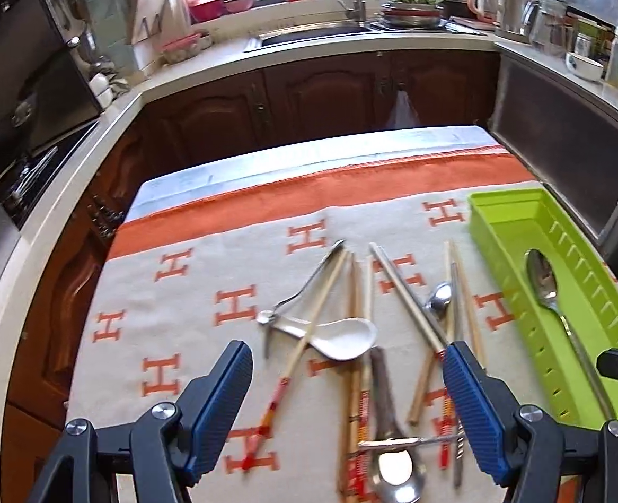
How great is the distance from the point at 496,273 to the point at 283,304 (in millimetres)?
224

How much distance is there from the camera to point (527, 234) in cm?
33.8

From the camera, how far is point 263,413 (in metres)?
0.25

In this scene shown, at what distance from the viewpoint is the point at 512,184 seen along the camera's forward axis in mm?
409

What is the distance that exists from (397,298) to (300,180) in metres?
0.24

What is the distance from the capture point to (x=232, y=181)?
50.7 cm

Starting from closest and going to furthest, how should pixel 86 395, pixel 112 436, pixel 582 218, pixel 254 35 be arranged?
pixel 112 436, pixel 86 395, pixel 582 218, pixel 254 35

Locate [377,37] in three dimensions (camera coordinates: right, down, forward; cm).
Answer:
(17.2, -59.7, 75.2)

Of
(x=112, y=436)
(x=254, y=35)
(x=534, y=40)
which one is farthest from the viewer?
(x=254, y=35)

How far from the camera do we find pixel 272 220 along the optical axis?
0.42 m

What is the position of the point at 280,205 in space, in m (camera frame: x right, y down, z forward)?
(-0.039, -0.063, 0.440)

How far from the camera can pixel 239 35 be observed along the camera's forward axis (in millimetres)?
1120

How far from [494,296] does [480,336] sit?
0.05 meters

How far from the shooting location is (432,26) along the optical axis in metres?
0.87

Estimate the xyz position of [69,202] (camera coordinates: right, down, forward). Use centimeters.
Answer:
(-40.2, -8.3, 43.2)

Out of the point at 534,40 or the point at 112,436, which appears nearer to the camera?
the point at 112,436

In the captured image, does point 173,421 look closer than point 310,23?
Yes

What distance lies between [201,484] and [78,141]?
0.72m

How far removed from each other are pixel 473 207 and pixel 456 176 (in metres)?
0.13

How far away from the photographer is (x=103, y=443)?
0.214ft

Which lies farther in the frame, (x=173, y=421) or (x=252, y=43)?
(x=252, y=43)

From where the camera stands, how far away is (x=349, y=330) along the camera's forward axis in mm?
280
